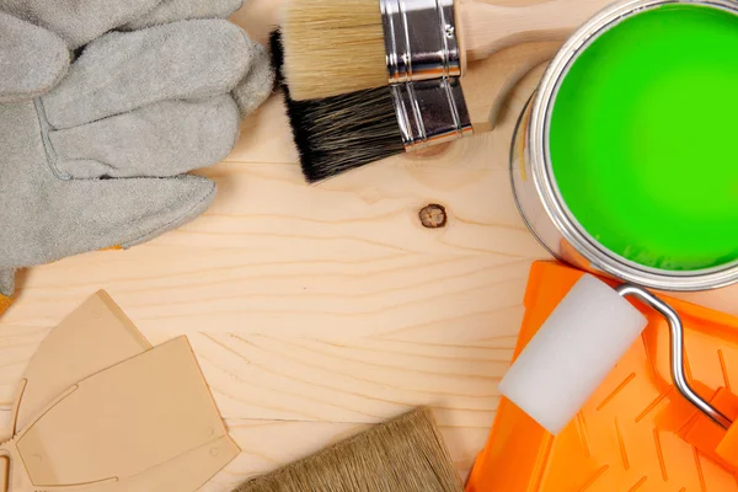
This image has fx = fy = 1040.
Question: What's the range from the camera to the brush with dark bristles at (378,117)?
Answer: about 0.477 m

Question: Say whether the paint roller sits closer to the lens than pixel (94,241) does. Return a boolean.
Answer: true

Question: The brush with dark bristles at (378,117) to the paint roller at (588,353), how far?
Answer: about 0.145 m

Question: For this image, determine the depth of the metal ferrule at (431,112).
Answer: about 0.467 m

Question: how far away is the wooden brush handle at (501,80) from the camera in this shot
Answer: about 0.477 m

Question: From this vantage point, how far off is pixel (316,79)?
Answer: about 0.465 m

Question: Give the depth of pixel (552,380) relative to the camera.
Answer: about 0.418 m

